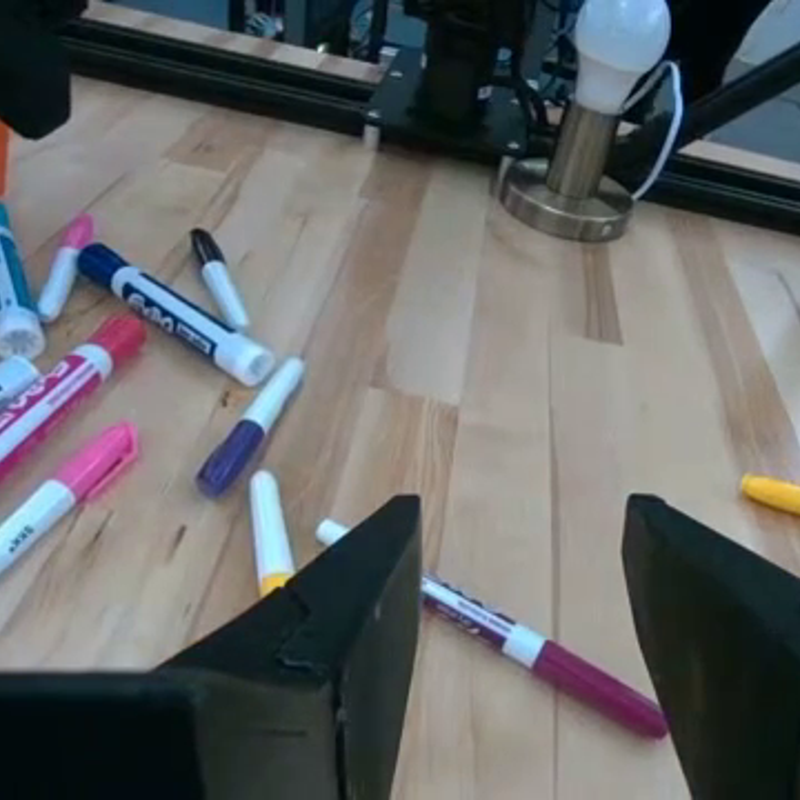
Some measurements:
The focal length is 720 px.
Relative distance to fingertips: is the blue marker at x=232, y=352 or the purple marker at x=227, y=458 closer? Answer: The purple marker.
